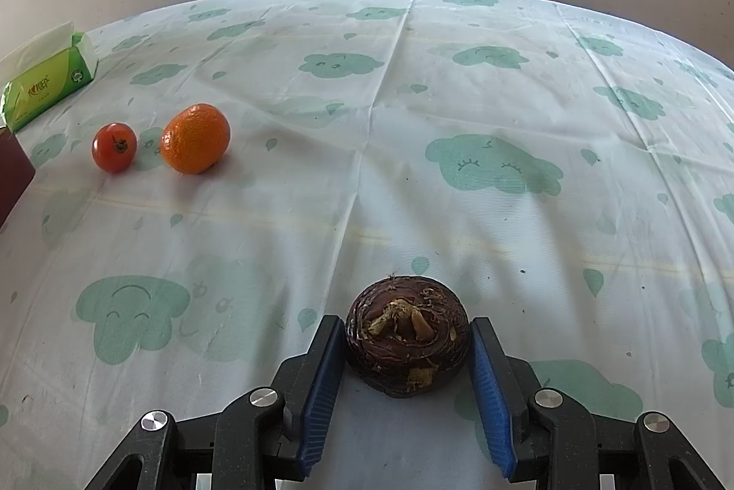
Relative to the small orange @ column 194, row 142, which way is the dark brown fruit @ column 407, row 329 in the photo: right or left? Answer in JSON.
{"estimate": "right"}
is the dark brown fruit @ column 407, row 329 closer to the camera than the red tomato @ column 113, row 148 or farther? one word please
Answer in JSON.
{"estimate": "closer"}
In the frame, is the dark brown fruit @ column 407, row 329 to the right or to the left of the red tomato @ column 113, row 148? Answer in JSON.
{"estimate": "right"}
